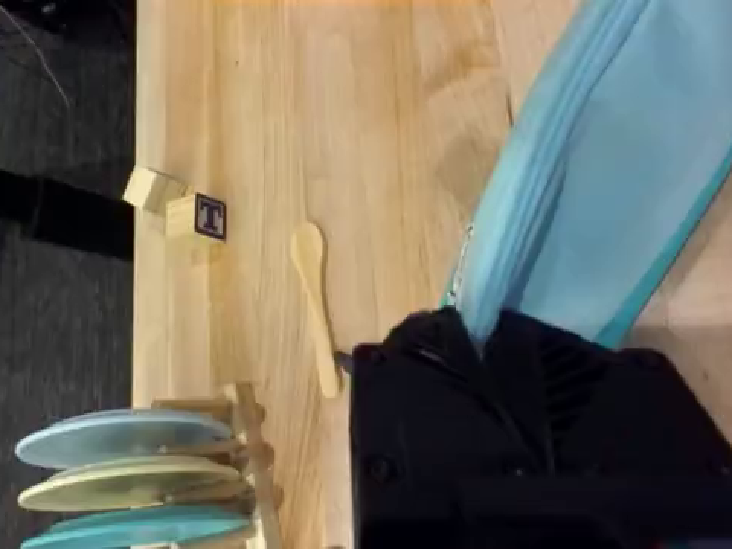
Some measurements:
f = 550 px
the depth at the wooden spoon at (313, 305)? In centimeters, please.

Approximately 34.0 centimeters.

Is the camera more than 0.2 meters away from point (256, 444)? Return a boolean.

True

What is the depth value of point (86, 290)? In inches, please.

Approximately 77.9 inches.

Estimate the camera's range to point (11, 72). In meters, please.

Approximately 2.614 meters.

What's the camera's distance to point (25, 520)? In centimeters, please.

Approximately 194.3 centimeters.

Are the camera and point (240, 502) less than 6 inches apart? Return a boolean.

False

